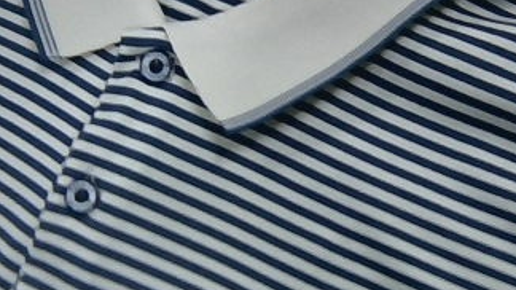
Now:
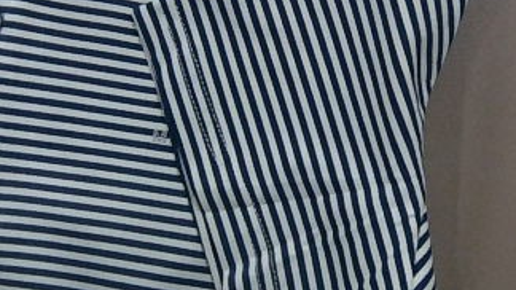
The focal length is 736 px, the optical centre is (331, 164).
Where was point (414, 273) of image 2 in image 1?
out of view
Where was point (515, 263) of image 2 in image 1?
out of view
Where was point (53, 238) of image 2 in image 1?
out of view
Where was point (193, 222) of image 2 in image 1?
out of view
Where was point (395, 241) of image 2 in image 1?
out of view
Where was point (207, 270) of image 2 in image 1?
out of view
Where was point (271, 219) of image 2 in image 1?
out of view
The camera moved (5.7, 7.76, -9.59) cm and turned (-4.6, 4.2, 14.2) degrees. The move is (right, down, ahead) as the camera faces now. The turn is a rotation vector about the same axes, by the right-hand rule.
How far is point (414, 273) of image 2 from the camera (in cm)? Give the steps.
In image 1: out of view, so can't triangulate
Depth by eye: about 30.1 cm
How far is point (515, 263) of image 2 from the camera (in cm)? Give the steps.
In image 1: out of view, so can't triangulate
Depth by eye: about 31.1 cm
